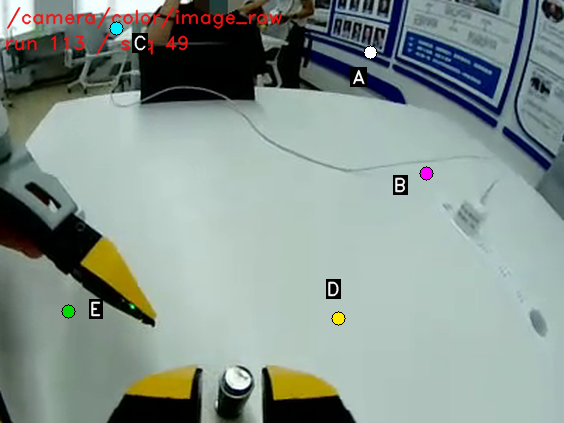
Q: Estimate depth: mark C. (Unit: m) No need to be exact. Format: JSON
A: {"value_m": 3.19}
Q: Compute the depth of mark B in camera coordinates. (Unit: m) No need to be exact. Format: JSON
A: {"value_m": 0.46}
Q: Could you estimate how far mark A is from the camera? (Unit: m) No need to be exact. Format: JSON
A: {"value_m": 2.68}
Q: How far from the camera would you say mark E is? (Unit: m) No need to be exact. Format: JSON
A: {"value_m": 0.16}
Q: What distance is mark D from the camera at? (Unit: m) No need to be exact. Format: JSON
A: {"value_m": 0.21}
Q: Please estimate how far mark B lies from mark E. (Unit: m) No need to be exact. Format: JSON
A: {"value_m": 0.51}
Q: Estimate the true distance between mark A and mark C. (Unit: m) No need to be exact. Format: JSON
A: {"value_m": 3.43}
